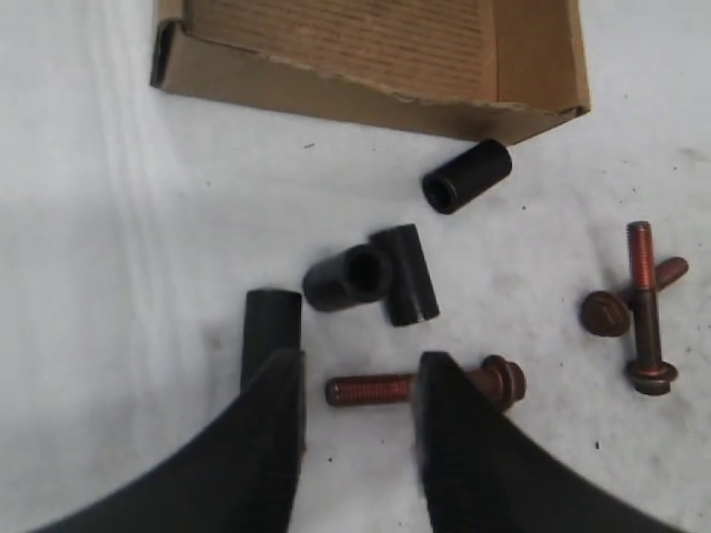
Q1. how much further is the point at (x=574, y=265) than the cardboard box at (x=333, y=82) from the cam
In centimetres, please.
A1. Depth difference is 7 cm.

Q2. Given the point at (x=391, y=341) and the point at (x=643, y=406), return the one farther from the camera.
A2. The farther one is the point at (x=643, y=406).

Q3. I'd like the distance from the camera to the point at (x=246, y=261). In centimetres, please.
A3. The depth is 17 cm.

